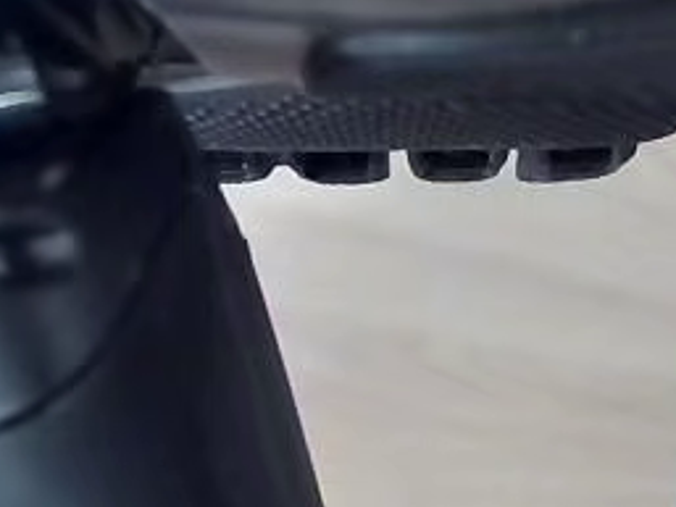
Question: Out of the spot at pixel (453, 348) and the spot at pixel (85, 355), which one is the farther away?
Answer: spot at pixel (453, 348)

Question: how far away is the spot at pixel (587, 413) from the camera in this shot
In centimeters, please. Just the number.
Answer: 51.1

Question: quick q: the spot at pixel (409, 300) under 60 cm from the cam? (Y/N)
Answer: Y.

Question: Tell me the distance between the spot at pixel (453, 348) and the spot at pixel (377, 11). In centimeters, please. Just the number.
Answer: 37.9

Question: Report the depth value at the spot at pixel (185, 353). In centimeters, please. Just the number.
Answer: 5.7

